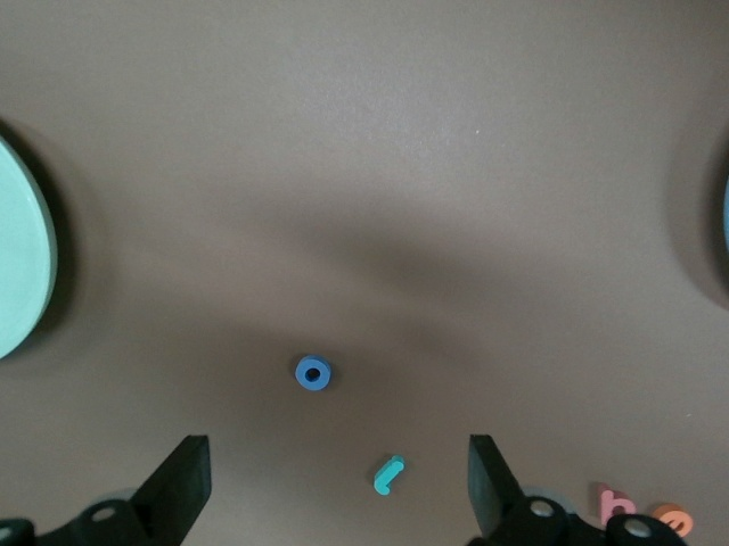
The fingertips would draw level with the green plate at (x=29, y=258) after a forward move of 15 centimeters.
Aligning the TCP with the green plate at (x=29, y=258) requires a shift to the left.
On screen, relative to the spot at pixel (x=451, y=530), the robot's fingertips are higher.
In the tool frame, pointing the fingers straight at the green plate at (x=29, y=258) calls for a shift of 23 centimeters to the left and 6 centimeters up.
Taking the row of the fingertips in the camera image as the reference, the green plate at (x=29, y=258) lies above it.
